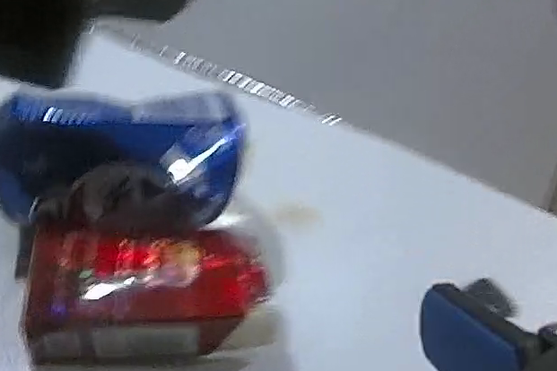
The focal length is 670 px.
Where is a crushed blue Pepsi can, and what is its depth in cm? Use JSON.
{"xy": [83, 160], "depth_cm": 25.2}
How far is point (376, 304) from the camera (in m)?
0.261
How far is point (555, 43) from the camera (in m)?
0.757
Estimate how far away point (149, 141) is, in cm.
25.4
